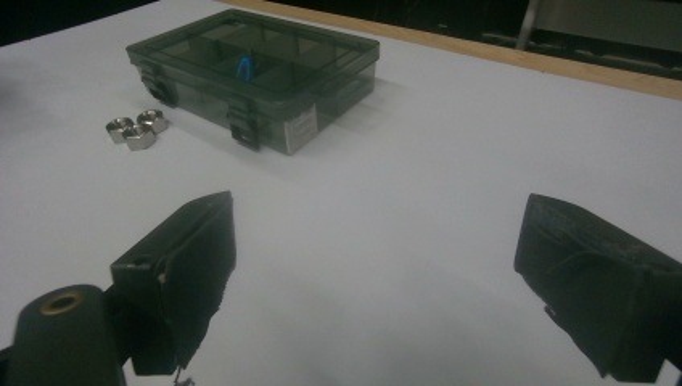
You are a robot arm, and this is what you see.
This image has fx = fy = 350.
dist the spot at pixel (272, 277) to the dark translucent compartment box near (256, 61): 21.3 centimeters.
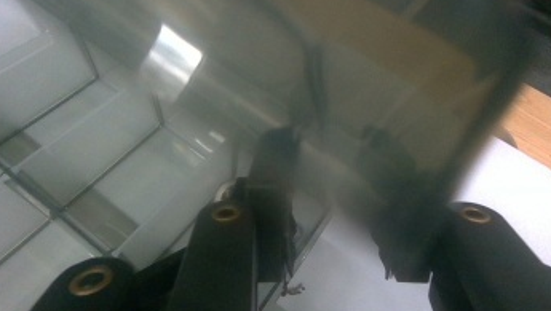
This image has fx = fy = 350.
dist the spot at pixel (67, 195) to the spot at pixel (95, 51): 8.1 centimeters.
